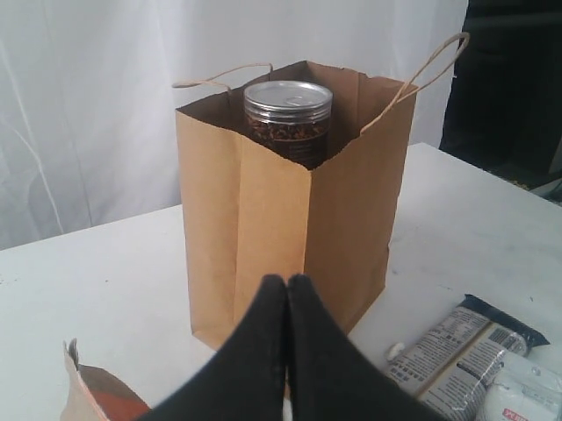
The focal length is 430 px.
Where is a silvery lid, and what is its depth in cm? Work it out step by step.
Pixel: (274, 100)
Edges: (244, 100), (331, 100)
Size in pixels = 331 - 244 = 87 px
Physical size ~ 7.1 cm
Depth = focal length * physical size / size in pixels = 430 * 7.1 / 87 = 35.1 cm
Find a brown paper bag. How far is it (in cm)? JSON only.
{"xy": [262, 215], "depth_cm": 33.2}
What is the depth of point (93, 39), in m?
0.65
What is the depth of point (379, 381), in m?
0.07
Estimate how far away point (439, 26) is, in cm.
93.9
